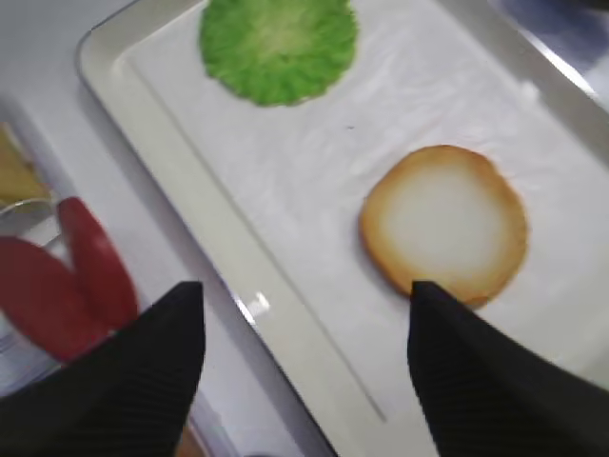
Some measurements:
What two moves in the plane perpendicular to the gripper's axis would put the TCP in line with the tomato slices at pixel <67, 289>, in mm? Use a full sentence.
The sideways and vertical offset from the gripper's axis to the tomato slices at pixel <67, 289> is 139mm left and 75mm down.
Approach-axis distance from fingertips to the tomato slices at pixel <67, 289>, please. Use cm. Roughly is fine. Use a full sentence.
Projected onto the approach axis, the distance from the fingertips to the tomato slices at pixel <67, 289> comes to 14cm.
